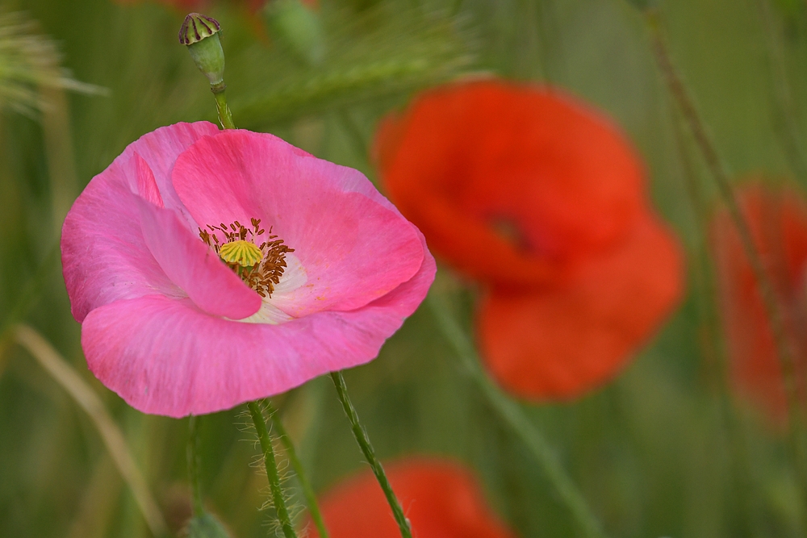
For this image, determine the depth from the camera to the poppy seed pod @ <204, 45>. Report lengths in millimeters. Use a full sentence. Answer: The poppy seed pod @ <204, 45> has a depth from the camera of 240mm.
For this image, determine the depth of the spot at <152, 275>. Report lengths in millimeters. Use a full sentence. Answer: The spot at <152, 275> has a depth from the camera of 249mm.
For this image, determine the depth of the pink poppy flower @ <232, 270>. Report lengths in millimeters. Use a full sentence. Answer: The pink poppy flower @ <232, 270> has a depth from the camera of 250mm.
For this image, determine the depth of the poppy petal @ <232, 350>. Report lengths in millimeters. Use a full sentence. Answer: The poppy petal @ <232, 350> has a depth from the camera of 220mm.
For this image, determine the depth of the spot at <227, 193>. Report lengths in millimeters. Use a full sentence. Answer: The spot at <227, 193> has a depth from the camera of 257mm.
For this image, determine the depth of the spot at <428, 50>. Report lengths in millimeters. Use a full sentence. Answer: The spot at <428, 50> has a depth from the camera of 374mm.
